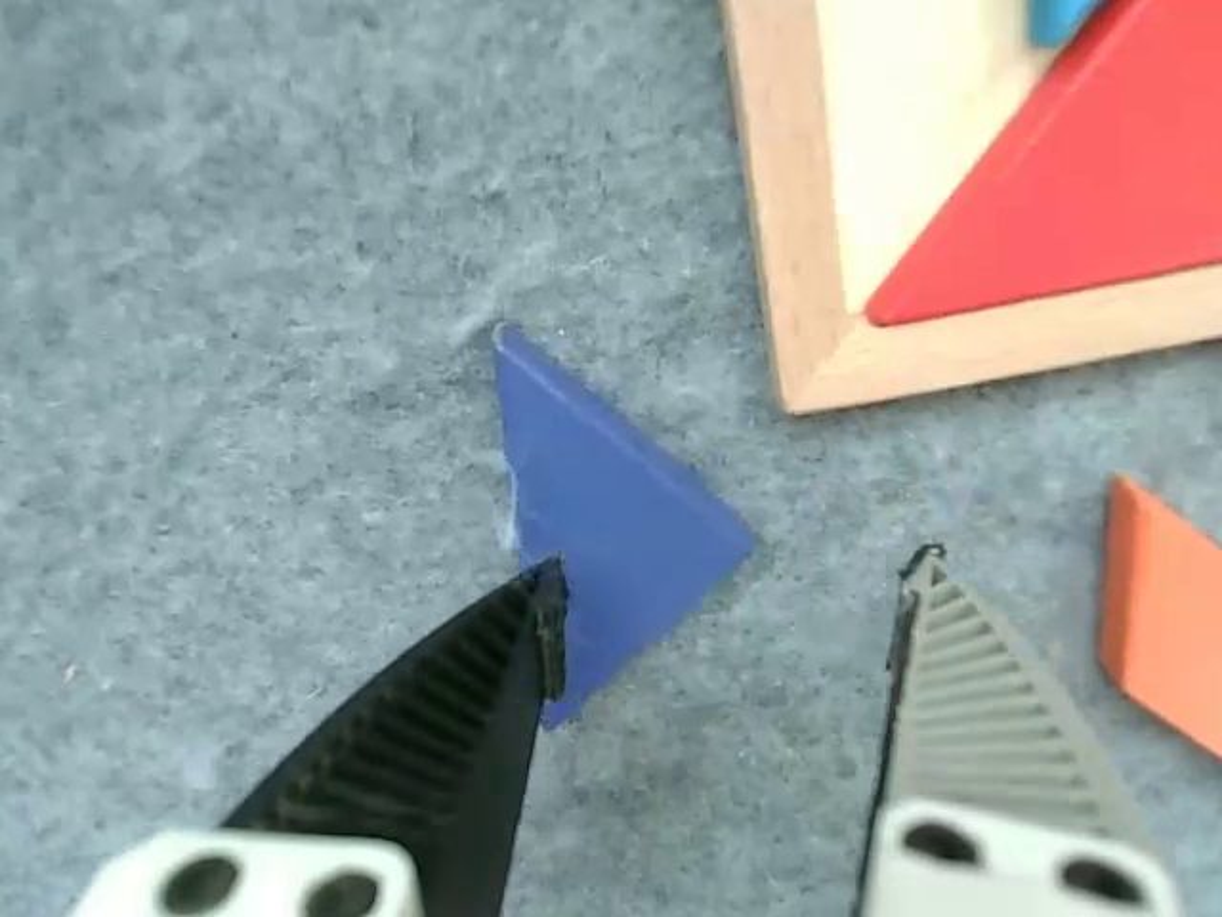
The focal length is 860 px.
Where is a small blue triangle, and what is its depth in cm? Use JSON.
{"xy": [642, 539], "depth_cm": 12.7}
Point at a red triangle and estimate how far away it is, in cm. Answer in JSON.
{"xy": [1096, 190], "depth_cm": 10.3}
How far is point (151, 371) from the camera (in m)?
0.124
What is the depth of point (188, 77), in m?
0.108
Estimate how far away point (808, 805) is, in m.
0.156
